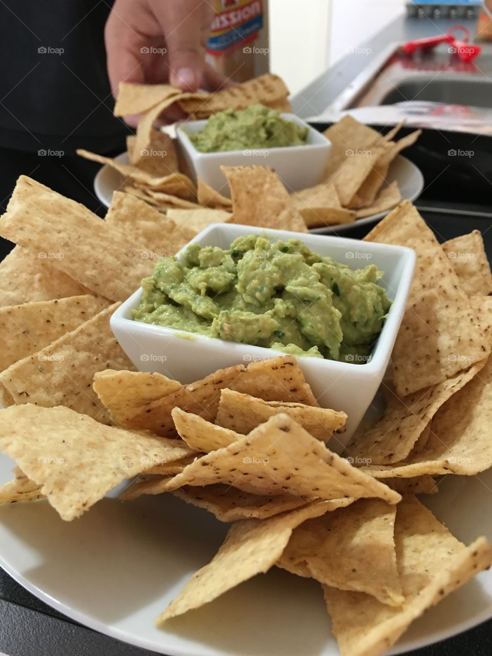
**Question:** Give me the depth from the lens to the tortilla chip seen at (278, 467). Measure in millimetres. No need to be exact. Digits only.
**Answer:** 336

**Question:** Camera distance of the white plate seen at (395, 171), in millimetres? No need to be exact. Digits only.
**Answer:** 605

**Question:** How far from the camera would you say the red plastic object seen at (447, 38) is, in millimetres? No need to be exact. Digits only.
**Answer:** 1117

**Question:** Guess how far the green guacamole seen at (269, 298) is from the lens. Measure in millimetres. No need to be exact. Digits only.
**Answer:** 381

